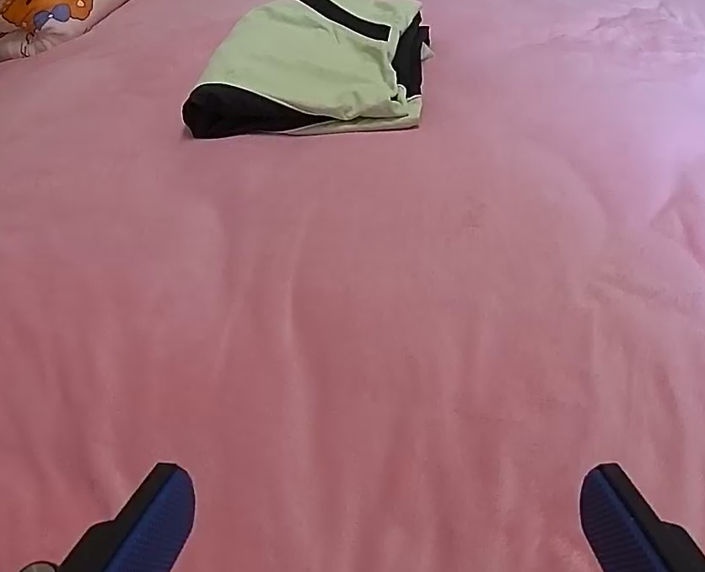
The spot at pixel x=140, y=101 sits 63 centimeters from the camera.
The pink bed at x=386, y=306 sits 33 centimeters from the camera.
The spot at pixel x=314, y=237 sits 38 centimeters from the camera.
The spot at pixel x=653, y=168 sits 44 centimeters from the camera.
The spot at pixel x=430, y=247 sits 37 centimeters from the camera.
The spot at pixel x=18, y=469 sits 27 centimeters from the camera.
